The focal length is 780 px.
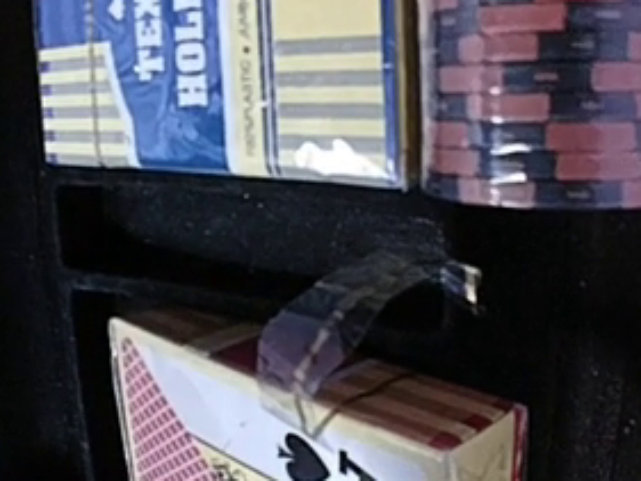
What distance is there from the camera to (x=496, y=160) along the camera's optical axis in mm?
89

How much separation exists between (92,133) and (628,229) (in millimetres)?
105

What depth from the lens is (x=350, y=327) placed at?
122mm

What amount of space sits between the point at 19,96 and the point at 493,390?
14.7cm

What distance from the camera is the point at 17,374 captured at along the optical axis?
8.41 inches

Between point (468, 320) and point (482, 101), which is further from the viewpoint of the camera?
point (468, 320)

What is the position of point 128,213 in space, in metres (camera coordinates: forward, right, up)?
(0.183, -0.046, 0.007)

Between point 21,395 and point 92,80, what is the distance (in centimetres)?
11.0

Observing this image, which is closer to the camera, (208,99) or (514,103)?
(514,103)

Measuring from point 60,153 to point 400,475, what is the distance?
0.333 ft

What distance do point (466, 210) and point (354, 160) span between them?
0.063 ft

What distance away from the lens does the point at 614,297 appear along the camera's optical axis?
0.377ft

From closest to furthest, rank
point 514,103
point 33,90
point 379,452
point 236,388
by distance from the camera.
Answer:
1. point 514,103
2. point 379,452
3. point 236,388
4. point 33,90

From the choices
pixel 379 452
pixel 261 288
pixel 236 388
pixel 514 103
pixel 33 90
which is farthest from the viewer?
pixel 33 90

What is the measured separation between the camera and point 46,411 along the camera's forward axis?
22.0 centimetres

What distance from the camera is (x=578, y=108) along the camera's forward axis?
0.273ft

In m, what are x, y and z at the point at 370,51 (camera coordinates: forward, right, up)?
(0.115, 0.008, 0.029)

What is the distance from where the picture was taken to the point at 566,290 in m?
0.125

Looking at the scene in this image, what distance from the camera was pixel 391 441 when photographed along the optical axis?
11.1 cm

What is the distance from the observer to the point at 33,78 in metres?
0.200

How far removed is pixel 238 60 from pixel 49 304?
11.5 centimetres

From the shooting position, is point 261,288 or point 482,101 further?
point 261,288

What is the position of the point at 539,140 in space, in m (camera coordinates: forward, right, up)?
(0.085, 0.025, 0.011)
